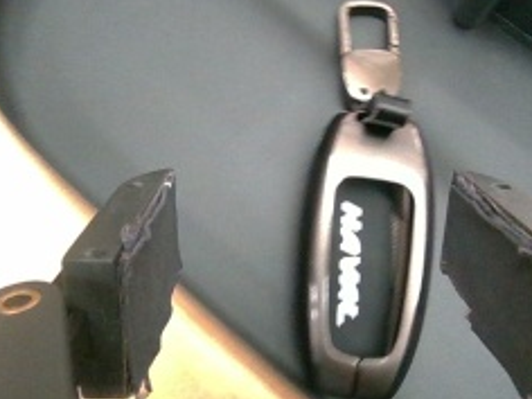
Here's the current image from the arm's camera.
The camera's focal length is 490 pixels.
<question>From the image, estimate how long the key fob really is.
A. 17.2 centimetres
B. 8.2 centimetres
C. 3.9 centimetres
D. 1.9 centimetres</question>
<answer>B</answer>
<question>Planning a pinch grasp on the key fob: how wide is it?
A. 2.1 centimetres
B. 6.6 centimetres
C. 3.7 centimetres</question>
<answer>C</answer>
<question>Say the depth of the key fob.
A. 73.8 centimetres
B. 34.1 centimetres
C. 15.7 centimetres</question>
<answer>C</answer>
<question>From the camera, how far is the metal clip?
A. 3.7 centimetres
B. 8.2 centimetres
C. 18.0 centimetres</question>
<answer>C</answer>
